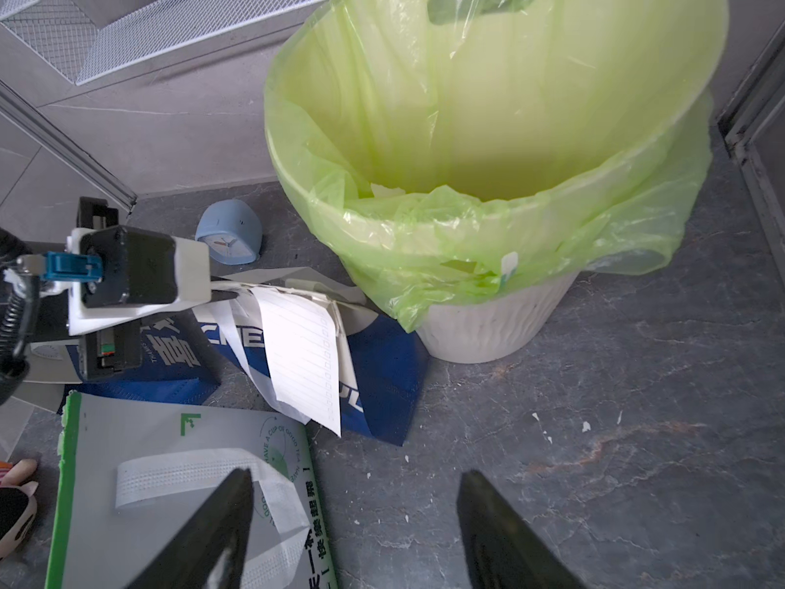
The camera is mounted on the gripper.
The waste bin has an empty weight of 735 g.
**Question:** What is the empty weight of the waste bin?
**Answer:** 735 g

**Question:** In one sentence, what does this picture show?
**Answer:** A robotic gripper holds a piece of white paper near a lined waste bin, with several bags on the floor beside it.

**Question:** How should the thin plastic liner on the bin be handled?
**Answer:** Grip it gently by the rim and avoid pulling hard, since the thin plastic can tear.

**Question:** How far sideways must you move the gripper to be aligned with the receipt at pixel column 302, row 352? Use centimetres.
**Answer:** 4.6 left

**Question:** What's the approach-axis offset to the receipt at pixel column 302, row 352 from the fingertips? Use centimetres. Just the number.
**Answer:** 14.7

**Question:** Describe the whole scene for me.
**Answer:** A pale bin with a yellow-green plastic liner stands on a dark grey stone-look floor with a few white scraps on it. To its left are blue and white bags, a small light blue clock and a grey bag with green edging. Another robotic gripper reaches in from the left holding a white slip of paper, and two dark fingers show at the bottom edge.

